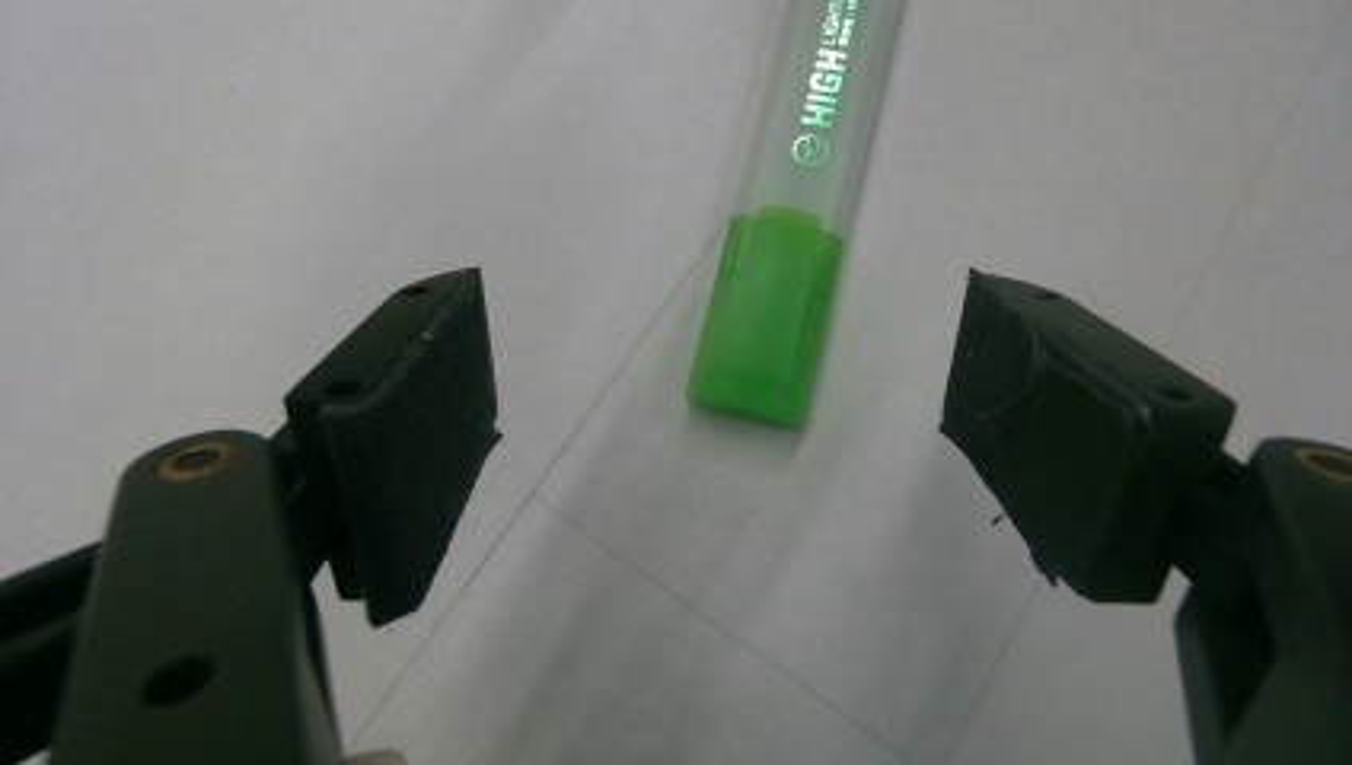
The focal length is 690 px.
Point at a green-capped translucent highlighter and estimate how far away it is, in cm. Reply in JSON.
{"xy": [754, 374], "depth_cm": 13.8}
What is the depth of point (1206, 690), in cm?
6.9
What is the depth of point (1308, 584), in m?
0.058
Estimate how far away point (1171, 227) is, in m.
0.150
